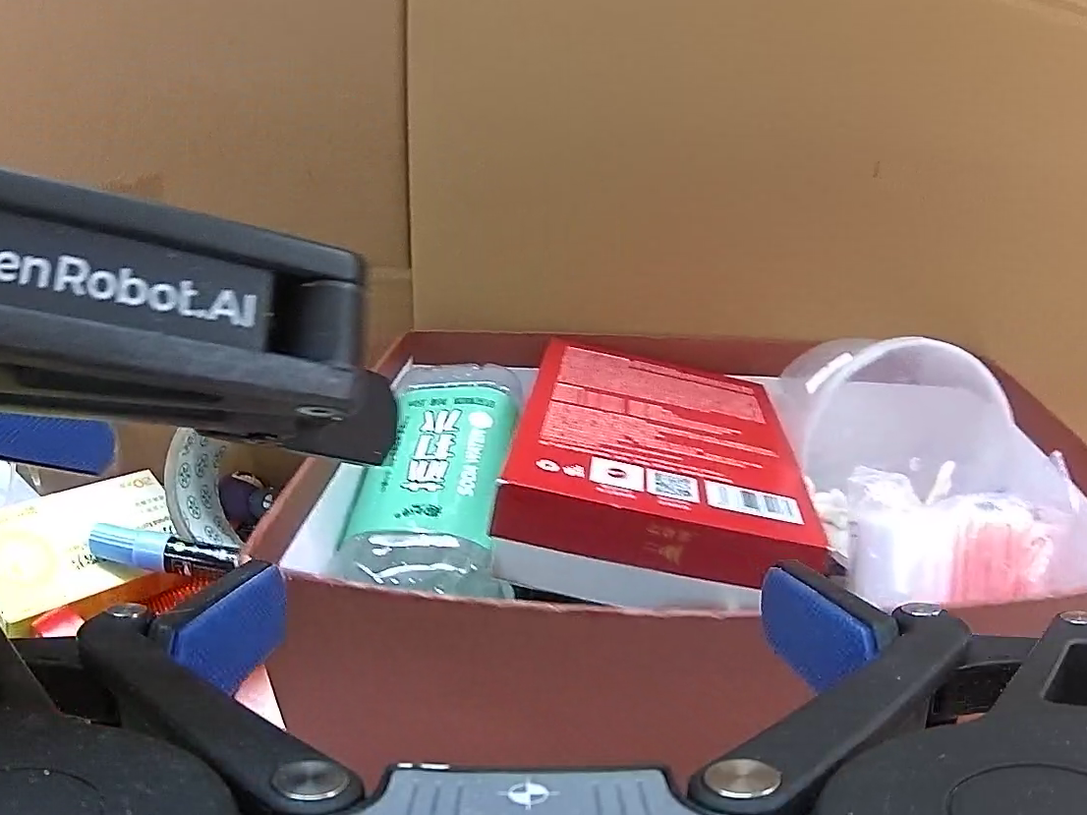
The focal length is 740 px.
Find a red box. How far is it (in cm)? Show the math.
Pixel: (646, 464)
Opposite edges: (514, 436), (808, 496)
Apparent span = sqrt((808 - 514)**2 + (496 - 436)**2) = 300 px
Actual span ~ 10.2 cm
Depth = focal length * actual span / apparent span = 740 * 10.2 / 300 = 25.2 cm
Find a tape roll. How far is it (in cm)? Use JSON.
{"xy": [193, 459], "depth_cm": 34.2}
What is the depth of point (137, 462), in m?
0.392
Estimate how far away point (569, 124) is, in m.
0.318
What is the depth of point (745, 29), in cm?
29.4
